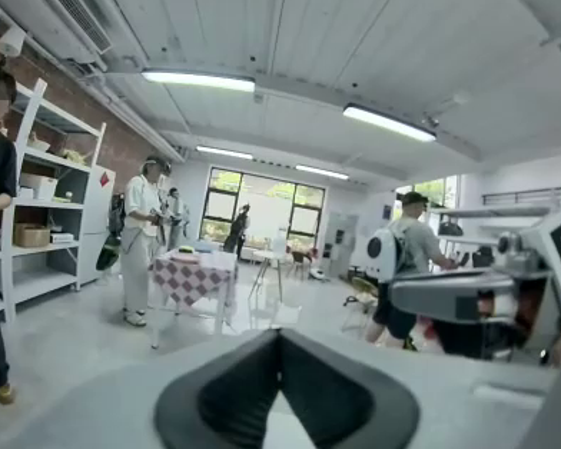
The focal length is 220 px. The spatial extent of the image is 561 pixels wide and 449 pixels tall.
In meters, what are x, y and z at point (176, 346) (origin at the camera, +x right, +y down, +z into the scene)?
(-0.936, 1.126, 1.692)

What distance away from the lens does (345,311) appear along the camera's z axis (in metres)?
3.435

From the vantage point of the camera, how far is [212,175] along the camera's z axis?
4.997 metres

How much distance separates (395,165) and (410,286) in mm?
5055

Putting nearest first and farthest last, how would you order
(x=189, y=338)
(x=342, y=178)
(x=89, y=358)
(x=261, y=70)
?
(x=89, y=358) → (x=189, y=338) → (x=261, y=70) → (x=342, y=178)

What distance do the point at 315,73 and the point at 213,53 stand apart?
1.191 m

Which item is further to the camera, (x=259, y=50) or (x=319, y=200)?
(x=319, y=200)

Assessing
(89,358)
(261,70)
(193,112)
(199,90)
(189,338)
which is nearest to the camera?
(89,358)

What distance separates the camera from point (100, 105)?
2.415 metres

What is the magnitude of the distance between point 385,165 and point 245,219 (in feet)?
10.978

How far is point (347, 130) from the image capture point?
11.180 feet

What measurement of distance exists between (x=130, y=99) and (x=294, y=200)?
4.008 meters

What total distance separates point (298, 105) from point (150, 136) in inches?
119.56

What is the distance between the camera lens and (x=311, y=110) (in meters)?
3.001

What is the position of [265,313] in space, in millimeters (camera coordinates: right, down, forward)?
(-196, 1219, 2803)

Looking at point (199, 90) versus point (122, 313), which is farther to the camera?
point (199, 90)

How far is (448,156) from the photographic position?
330.2cm

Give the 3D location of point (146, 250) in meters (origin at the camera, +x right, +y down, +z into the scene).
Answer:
(-1.296, 0.260, 1.871)

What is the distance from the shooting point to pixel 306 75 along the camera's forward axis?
2237 millimetres

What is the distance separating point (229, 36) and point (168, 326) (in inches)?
121.62

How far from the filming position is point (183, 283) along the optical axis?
1618 millimetres

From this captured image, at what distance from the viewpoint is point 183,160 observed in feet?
15.810

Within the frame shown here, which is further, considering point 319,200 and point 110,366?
point 319,200
